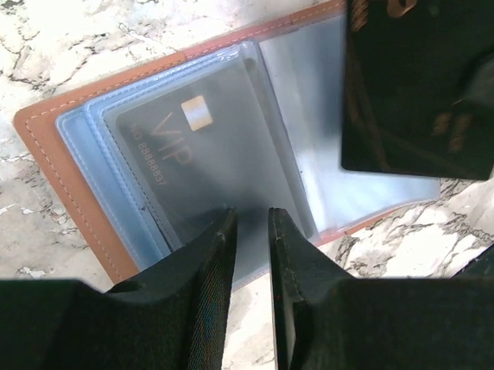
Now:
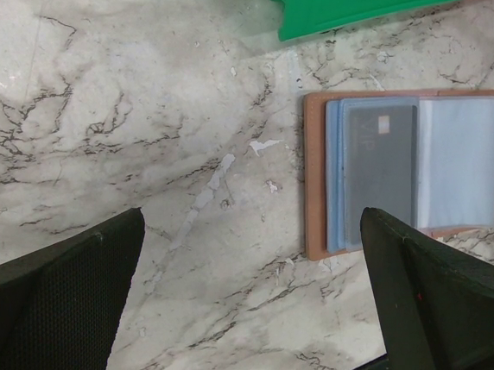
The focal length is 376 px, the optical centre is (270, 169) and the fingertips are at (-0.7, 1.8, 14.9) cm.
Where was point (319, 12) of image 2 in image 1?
out of view
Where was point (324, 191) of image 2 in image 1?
[120, 244]
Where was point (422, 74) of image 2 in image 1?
out of view
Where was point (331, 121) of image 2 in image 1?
[81, 146]
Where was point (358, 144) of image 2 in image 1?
[159, 162]
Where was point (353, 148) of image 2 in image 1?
[150, 171]
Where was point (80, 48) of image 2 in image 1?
out of view
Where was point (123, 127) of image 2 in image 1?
out of view
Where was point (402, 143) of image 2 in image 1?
[248, 125]
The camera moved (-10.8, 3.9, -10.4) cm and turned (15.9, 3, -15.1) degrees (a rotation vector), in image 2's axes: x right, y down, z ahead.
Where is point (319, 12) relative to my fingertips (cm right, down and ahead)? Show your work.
In image 1: out of view, so can't triangulate
Estimated depth ≈ 17.8 cm
Right of the camera = (x - centre x) * depth / focal length = (319 - 270) * 17.8 / 376 = 2.3 cm
Down from the camera = (y - centre y) * depth / focal length = (12 - 169) * 17.8 / 376 = -7.4 cm
Offset = (right, down, depth) - fingertips = (2.3, -7.4, 17.8) - (-0.7, 1.8, 14.9) = (3.0, -9.2, 2.9) cm
Between the fingers? no
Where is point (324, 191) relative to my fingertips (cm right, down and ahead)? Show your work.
In image 1: (120, 244)
Lens distortion: small
Corrected for the turn = (120, 244) rotated by (-15.9, -3, 15.1) degrees = (52, 313)
Disparity in x = 52 - 324 = -272 px
Pixels from centre = 52 - 270 = -218 px
Depth = (focal length * move right - pixels from centre * move ahead) / disparity = (376 * (-10.8) - (-218) * (-10.4)) / (-272) = (-4060.8 - 2267.2) / (-272) = -6328 / (-272) = 23.3 cm
Right of the camera = (x - centre x) * depth / focal length = (324 - 270) * 23.3 / 376 = 3.3 cm
Down from the camera = (y - centre y) * depth / focal length = (191 - 169) * 23.3 / 376 = 1.4 cm
Offset = (right, down, depth) - fingertips = (3.3, 1.4, 23.3) - (-0.7, 1.8, 14.9) = (4.0, -0.4, 8.4) cm
Between the fingers? no
